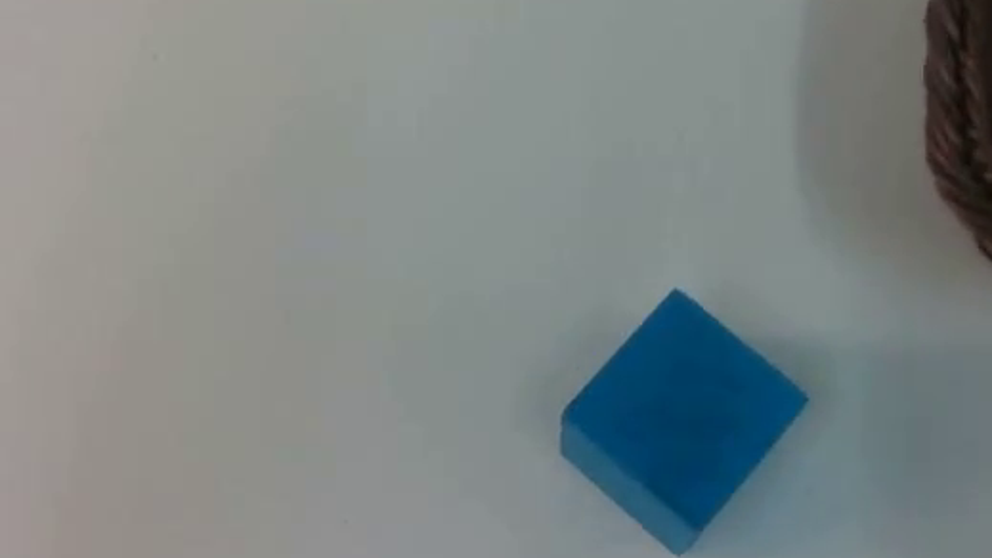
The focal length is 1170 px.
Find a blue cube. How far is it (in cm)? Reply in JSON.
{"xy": [685, 409], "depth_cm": 31.7}
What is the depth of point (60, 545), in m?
0.345
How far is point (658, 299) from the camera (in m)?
0.380
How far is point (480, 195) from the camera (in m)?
0.389
